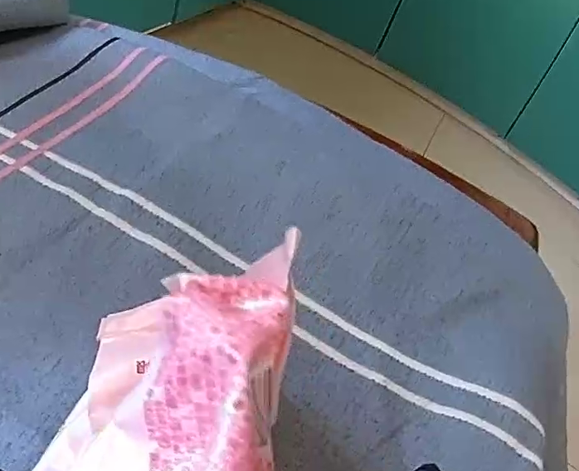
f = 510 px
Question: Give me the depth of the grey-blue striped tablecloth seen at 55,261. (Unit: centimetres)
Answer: ~15.7 cm

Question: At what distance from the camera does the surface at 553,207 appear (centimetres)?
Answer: ~128.7 cm

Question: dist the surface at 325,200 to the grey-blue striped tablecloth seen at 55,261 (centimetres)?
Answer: ~10.8 cm

